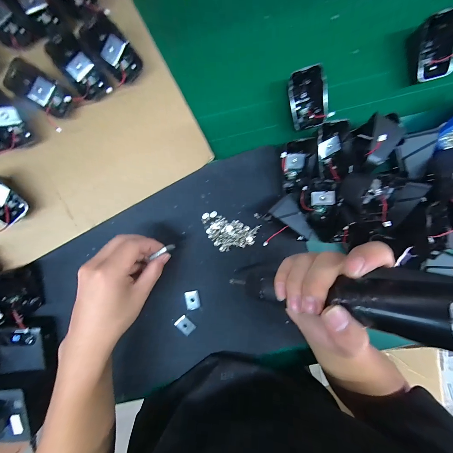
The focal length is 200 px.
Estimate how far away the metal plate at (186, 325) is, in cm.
31.2
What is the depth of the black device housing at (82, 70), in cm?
26.5
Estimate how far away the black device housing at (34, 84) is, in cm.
26.6
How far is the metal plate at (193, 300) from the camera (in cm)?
30.9
